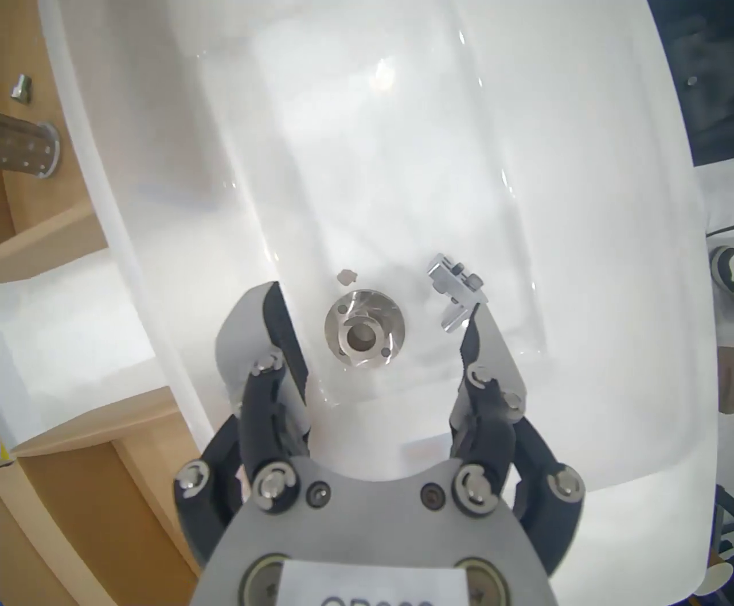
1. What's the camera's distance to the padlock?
This photo doesn't show any padlock.
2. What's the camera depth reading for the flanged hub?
About 18.9 centimeters.
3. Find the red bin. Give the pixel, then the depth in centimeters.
I can't see the red bin here.
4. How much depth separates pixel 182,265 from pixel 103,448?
Around 11.0 centimeters deeper.
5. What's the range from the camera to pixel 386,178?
Roughly 18.1 centimeters.
